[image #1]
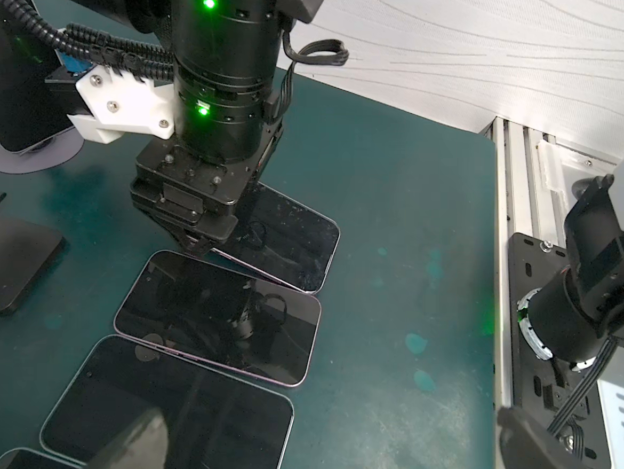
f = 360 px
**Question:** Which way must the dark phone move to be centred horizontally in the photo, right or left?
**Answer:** Right.

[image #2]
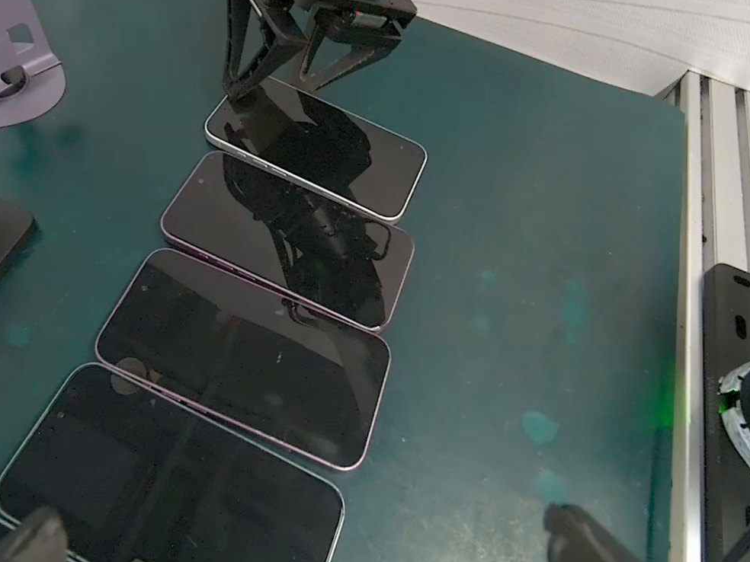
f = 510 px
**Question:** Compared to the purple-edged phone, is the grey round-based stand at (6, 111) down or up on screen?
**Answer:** Up.

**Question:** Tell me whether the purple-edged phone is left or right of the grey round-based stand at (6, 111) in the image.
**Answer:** Right.

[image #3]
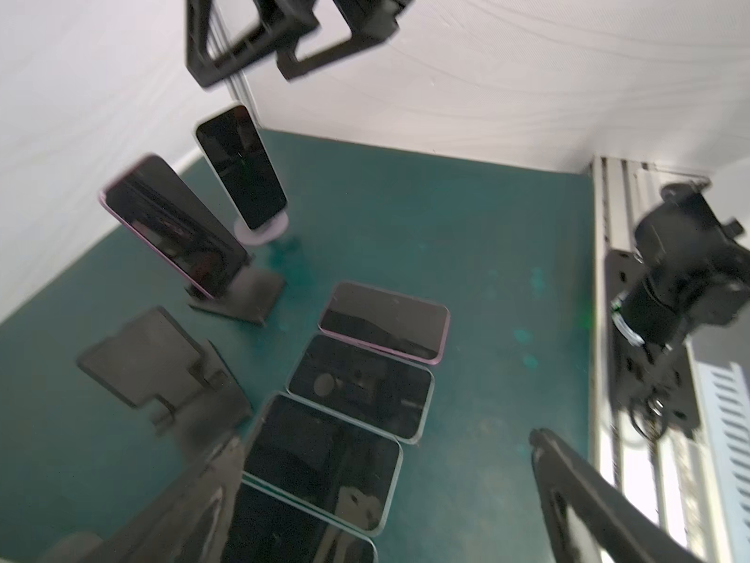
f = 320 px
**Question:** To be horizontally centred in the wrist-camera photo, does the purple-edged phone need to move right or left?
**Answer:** Right.

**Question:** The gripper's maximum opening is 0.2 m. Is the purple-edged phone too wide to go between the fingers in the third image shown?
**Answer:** Nope.

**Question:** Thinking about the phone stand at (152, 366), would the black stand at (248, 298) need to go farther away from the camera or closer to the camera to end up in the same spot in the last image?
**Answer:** Closer.

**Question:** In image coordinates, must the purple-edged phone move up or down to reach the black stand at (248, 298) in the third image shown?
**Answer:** Down.

